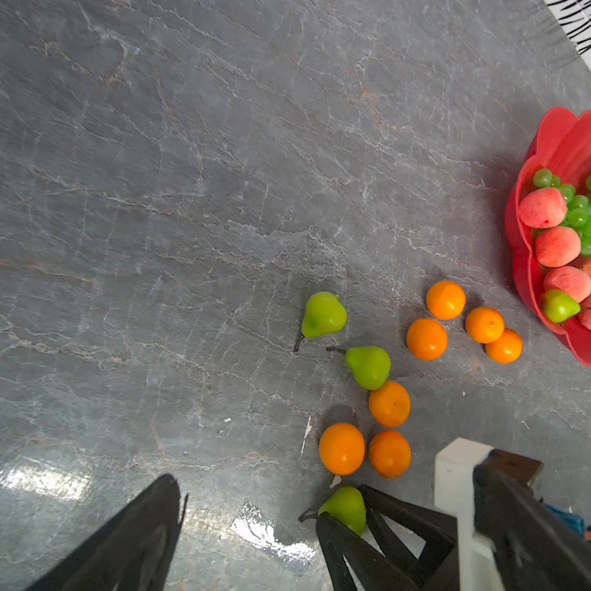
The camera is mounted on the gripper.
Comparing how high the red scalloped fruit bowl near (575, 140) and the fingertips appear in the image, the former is higher.
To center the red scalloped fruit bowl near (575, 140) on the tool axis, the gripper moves 27.4 cm to the right and 6.9 cm up.
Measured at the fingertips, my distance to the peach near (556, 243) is 35.8 cm.
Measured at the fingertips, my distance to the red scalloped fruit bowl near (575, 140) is 44.7 cm.
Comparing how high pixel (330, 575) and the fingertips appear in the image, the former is lower.
